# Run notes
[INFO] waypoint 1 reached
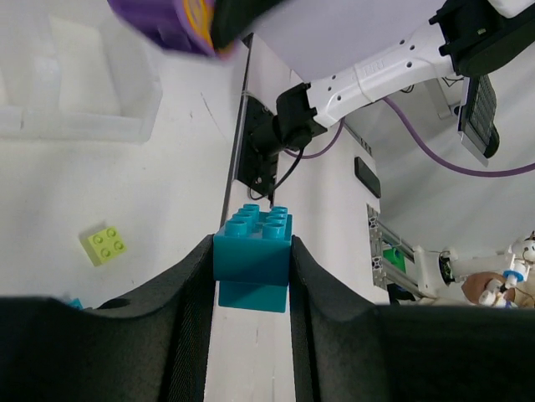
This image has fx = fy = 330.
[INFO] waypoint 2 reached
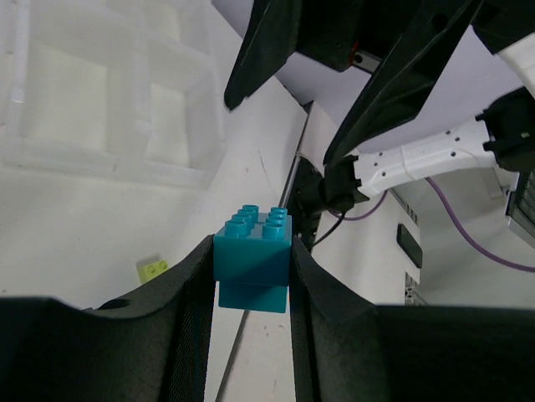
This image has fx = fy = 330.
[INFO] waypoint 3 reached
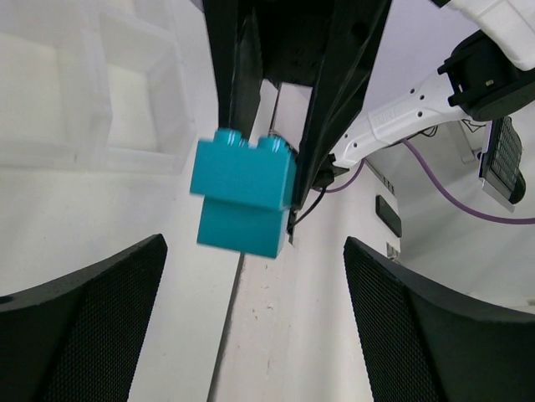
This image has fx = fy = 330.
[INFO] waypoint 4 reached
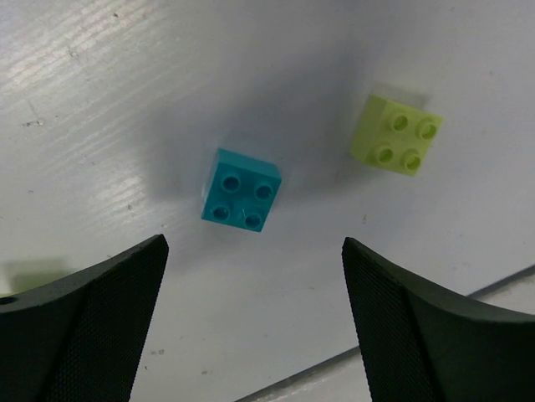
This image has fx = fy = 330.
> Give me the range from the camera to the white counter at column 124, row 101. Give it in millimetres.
146 mm.
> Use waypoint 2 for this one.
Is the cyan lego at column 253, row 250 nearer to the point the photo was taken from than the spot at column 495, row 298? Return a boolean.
True
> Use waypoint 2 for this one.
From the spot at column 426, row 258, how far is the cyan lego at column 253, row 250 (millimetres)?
1493 mm.
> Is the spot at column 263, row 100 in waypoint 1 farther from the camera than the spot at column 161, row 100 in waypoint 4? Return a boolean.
True
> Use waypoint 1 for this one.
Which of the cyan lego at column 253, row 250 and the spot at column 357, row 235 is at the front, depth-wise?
The cyan lego at column 253, row 250.
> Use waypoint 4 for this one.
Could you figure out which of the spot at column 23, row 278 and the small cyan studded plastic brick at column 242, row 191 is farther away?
The spot at column 23, row 278.
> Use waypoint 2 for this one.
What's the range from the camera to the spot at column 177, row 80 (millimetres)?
488 mm.
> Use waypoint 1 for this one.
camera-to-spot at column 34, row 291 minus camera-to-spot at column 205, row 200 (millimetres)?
-188 mm.
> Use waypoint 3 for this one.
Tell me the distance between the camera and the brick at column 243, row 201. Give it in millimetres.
106 mm.
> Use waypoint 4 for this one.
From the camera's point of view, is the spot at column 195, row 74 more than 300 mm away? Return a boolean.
False
